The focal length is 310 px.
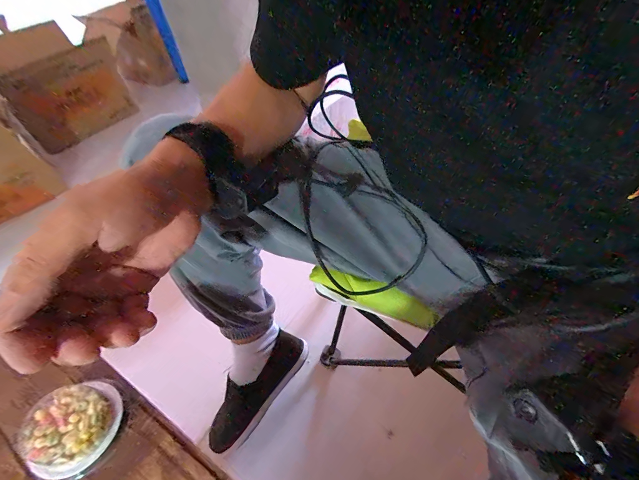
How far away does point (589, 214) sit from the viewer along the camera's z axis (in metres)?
0.266

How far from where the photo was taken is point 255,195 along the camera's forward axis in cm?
33.1

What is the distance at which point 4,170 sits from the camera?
0.898 metres

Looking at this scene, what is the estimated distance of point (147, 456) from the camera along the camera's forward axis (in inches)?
9.40

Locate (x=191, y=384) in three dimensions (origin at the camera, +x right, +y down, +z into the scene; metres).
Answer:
(-0.264, 0.300, 0.631)

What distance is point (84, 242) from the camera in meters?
0.169

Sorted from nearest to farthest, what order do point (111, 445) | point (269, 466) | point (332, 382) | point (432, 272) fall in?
point (111, 445) → point (432, 272) → point (269, 466) → point (332, 382)

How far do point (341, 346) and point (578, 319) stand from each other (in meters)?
0.478

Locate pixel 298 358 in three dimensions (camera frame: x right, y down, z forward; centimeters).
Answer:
(-4.1, 23.2, 59.4)

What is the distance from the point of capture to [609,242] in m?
0.251

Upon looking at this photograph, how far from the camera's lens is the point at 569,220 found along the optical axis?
276 millimetres

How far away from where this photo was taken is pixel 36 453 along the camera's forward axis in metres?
0.226

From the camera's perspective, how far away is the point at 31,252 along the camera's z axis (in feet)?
0.530

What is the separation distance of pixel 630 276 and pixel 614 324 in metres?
0.040

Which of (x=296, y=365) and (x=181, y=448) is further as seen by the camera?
(x=296, y=365)

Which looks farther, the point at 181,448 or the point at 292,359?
the point at 292,359

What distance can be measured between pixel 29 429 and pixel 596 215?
0.490 metres

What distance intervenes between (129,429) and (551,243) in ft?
1.328

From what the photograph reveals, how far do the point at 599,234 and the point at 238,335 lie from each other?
496mm

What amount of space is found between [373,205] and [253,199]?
139 mm

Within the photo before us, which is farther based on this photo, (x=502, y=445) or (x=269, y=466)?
(x=269, y=466)

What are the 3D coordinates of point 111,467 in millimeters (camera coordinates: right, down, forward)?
(-161, 176, 236)

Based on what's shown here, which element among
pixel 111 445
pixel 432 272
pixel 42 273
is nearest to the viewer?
pixel 42 273
